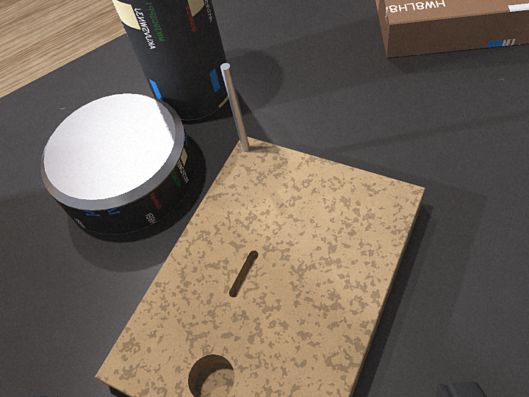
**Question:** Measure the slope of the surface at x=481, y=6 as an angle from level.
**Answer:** Approximately 0°

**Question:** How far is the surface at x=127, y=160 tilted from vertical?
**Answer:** Approximately 90°

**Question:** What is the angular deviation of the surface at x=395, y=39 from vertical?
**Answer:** Approximately 0°

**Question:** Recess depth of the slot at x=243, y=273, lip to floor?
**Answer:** Approximately 0.007 m

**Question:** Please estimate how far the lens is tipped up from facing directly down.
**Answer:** Approximately 34°

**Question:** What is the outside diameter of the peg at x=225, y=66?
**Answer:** Approximately 0.005 m

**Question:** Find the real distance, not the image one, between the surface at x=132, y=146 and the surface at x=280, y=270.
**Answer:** Approximately 0.110 m

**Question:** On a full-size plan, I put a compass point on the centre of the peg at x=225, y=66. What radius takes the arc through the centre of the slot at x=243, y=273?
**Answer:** Approximately 0.079 m

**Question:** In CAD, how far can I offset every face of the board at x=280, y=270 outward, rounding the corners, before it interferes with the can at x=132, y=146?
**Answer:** Approximately 0.018 m

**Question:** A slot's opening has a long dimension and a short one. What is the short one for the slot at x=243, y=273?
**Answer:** Approximately 0.005 m

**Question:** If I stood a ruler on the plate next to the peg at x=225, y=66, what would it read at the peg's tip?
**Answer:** Approximately 0.064 m

